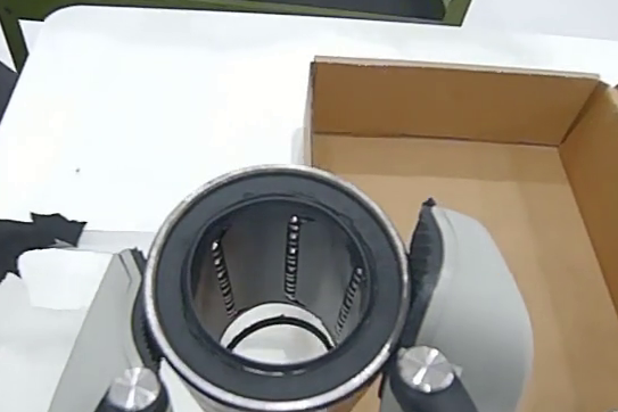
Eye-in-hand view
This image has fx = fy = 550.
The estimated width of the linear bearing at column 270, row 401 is 51 millimetres.
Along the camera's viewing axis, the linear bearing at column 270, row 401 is 99 millimetres out.
